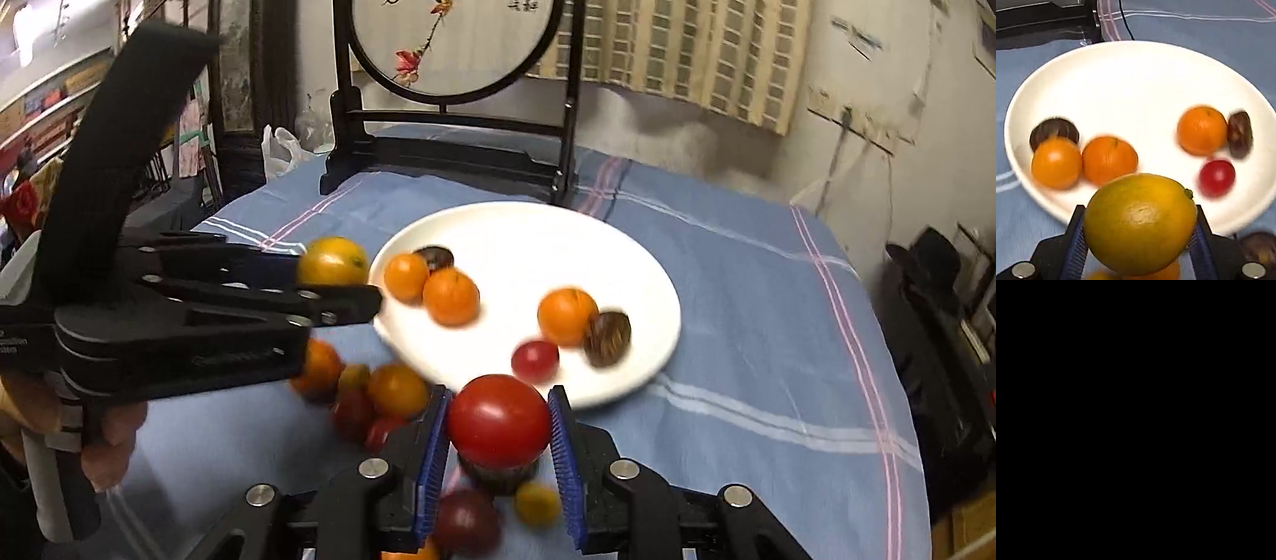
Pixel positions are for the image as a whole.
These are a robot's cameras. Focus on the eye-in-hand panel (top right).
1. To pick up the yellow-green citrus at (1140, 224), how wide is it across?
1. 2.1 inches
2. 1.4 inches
2
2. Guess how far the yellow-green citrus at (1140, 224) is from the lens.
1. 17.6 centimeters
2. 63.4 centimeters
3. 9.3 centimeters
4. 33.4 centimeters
3
